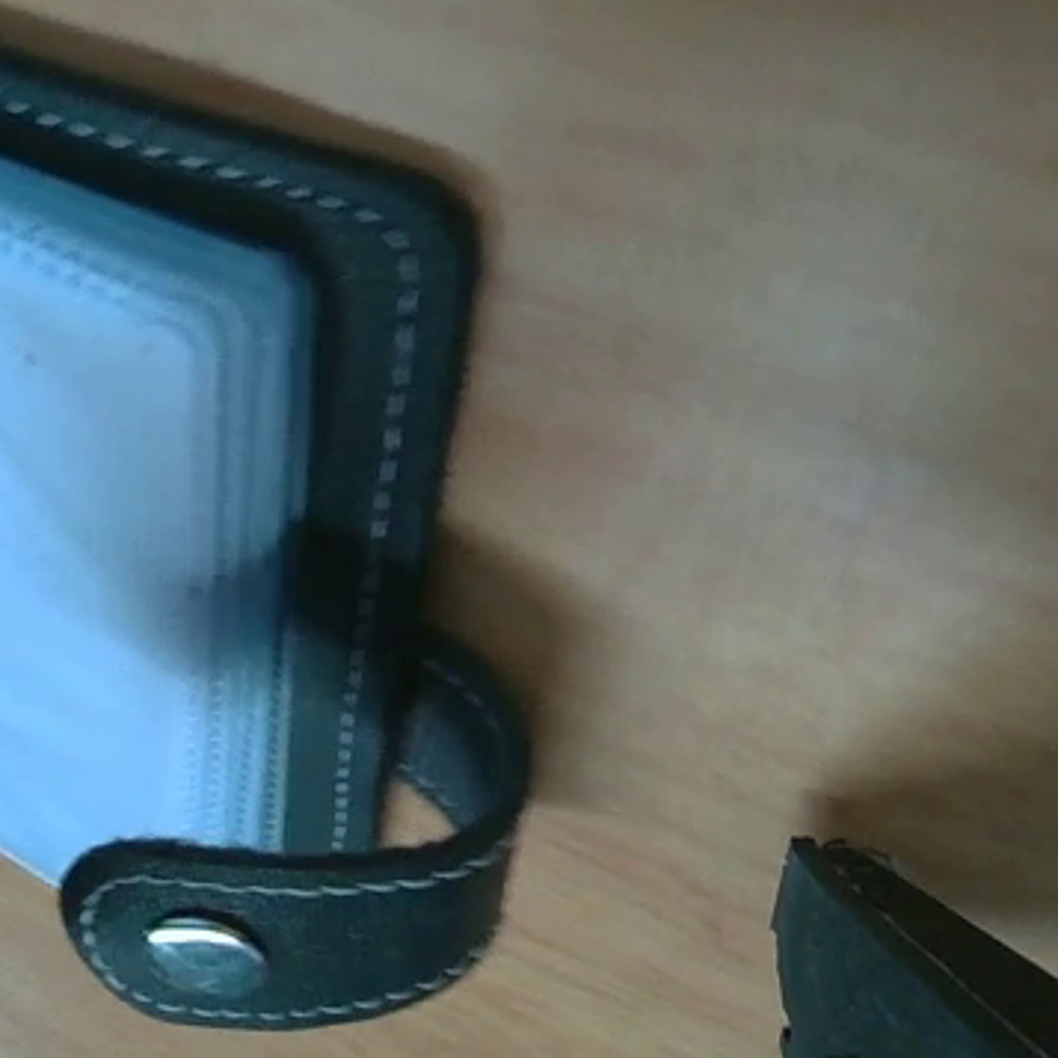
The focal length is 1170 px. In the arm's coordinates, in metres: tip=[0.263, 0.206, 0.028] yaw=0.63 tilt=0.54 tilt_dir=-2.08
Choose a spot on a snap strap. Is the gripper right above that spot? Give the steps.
Snap strap: pixel (318, 920)
Where the gripper would land: (375, 908)
Offset right in the image ~ -0.002 m
Offset up in the image ~ 0.004 m
Image right, in the arm's axes = (cos(yaw), sin(yaw)) = (cos(0.63), sin(0.63)) = (0.808, 0.589)
Image up, in the arm's axes = (-sin(yaw), cos(yaw)) = (-0.589, 0.808)
Move = offset right * image right + offset up * image up = -0.002 * (0.808, 0.589) + 0.004 * (-0.589, 0.808) = (-0.004, 0.002) m
New position = tip + move = (0.263, 0.206) + (-0.004, 0.002) = (0.259, 0.208) m
Distance to move = sqrt((-0.004)**2 + 0.002**2) = 0.004 m
Lined up (within 0.02 m)? 0.004 < 0.02, so yes
